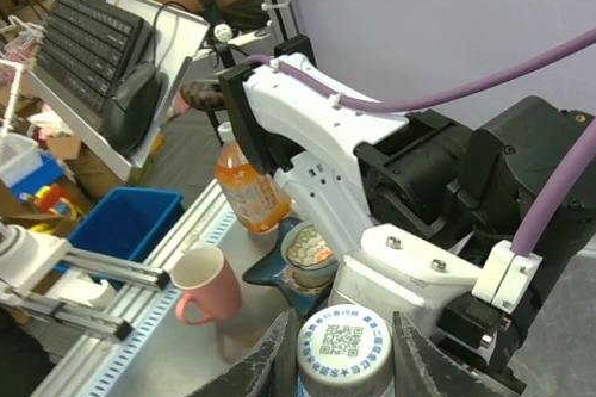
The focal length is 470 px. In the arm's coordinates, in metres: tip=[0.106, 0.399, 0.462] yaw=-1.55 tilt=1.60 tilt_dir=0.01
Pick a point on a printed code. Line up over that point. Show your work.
Printed code: pixel (341, 340)
Where the gripper would land: (348, 326)
Offset right in the picture ≈ 0.001 m
Offset up in the picture ≈ -0.014 m
Picture right, in the arm's axes = (cos(yaw), sin(yaw)) = (cos(-1.55), sin(-1.55)) = (0.021, -1.000)
Picture up, in the arm's axes = (-sin(yaw), cos(yaw)) = (1.000, 0.021)
Move = offset right × picture right + offset up × picture up = 0.001 × (0.021, -1.000) + (-0.014) × (1.000, 0.021) = (-0.014, -0.001) m
Goal = tip + move = (0.106, 0.399) + (-0.014, -0.001) = (0.092, 0.398) m
Length of the move = √((-0.014)² + (-0.001)²) = 0.014 m
Already lined up (within 0.02 m)? 0.014 < 0.02, so yes
